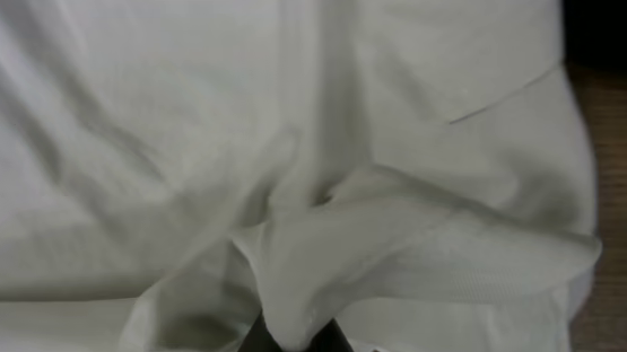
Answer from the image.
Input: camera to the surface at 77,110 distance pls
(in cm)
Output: 18.4 centimetres.
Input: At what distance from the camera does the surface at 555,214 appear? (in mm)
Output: 160 millimetres.
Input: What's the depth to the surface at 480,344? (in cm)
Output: 16.3 centimetres.
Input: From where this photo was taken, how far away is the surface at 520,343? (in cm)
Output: 16.2 centimetres.
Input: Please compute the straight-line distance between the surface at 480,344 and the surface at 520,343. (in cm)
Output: 1.7 centimetres.
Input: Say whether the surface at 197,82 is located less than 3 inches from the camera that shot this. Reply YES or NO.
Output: NO.
